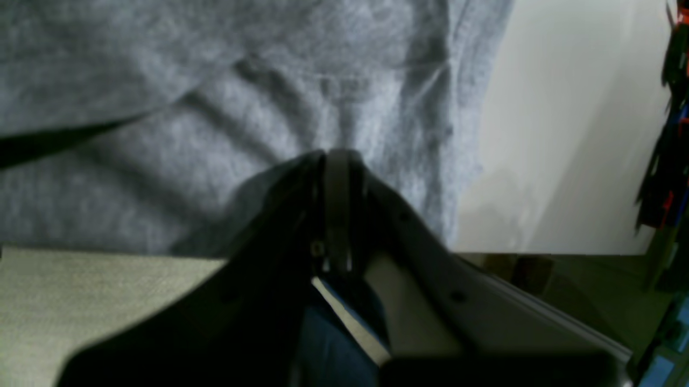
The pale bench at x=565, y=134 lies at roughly 234 mm from the camera.
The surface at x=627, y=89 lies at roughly 281 mm from the camera.
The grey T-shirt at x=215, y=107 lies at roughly 90 mm from the camera.
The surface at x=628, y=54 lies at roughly 253 mm from the camera.
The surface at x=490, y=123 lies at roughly 171 mm from the camera.
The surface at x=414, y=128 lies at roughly 139 mm from the camera.
